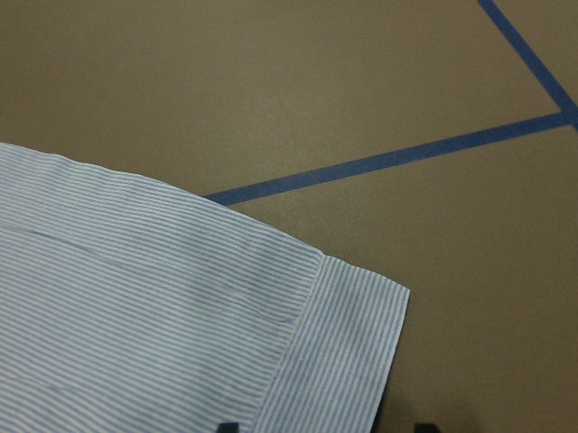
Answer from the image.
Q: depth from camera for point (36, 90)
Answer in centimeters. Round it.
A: 30 centimeters
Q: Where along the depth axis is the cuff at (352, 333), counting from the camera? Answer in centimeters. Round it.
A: 19 centimeters
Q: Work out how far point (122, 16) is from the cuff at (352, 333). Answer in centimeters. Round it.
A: 31 centimeters
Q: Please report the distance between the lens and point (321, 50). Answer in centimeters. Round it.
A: 29 centimeters
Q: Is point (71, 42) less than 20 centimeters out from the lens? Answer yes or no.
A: no
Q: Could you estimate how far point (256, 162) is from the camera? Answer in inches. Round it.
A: 10 inches
